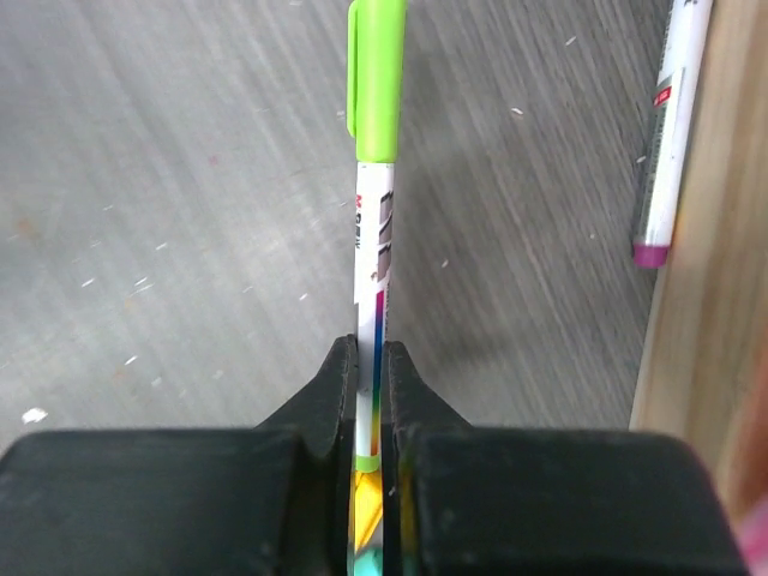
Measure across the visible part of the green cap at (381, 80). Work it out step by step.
True size ≈ 1.3 cm
Edge pixels: (348, 78), (401, 82)
Apparent size = √((401 − 348)² + (82 − 78)²) = 53 px
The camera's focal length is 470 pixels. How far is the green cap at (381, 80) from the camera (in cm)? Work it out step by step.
Distance = focal length × true size ÷ apparent size = 470 × 1.3 ÷ 53 = 11.5 cm
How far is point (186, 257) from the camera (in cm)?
17.3
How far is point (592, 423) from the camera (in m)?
0.175
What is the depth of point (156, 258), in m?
0.175
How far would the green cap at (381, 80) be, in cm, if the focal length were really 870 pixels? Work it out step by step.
Distance = focal length × true size ÷ apparent size = 870 × 1.3 ÷ 53 = 21.3 cm
